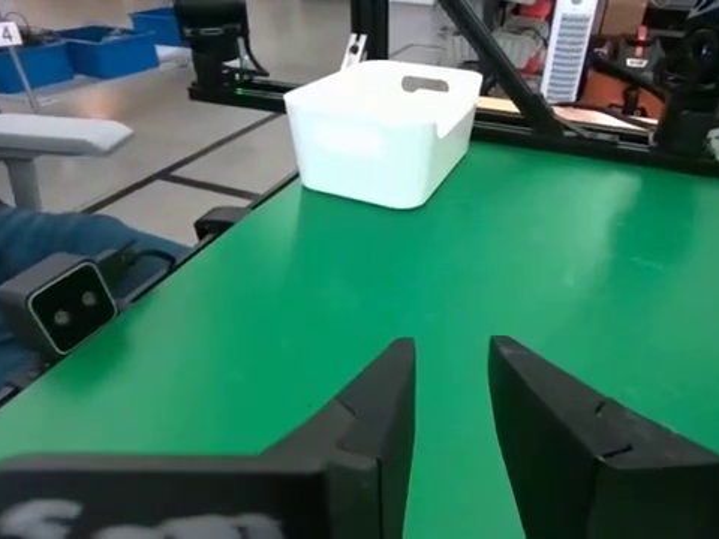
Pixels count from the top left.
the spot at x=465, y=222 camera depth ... 0.403 m
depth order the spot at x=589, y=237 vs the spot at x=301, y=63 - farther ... The spot at x=301, y=63
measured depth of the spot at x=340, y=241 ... 0.381 m
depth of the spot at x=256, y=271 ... 0.351 m
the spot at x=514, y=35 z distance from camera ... 2.261 m
